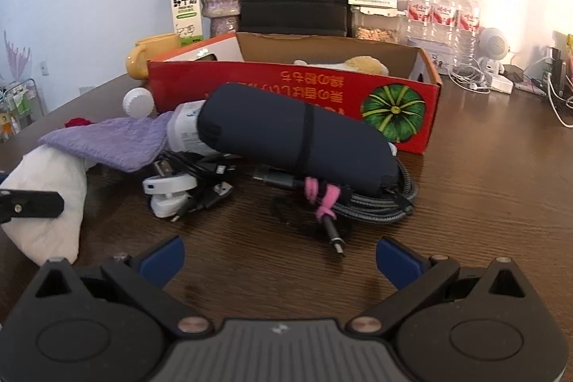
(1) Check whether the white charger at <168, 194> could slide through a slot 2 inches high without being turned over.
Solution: yes
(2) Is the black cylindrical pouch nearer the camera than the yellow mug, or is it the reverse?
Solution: black cylindrical pouch
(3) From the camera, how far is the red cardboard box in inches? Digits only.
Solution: 9.5
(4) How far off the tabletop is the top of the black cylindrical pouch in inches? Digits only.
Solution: 2.8
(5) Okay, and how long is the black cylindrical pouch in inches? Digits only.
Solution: 5.3
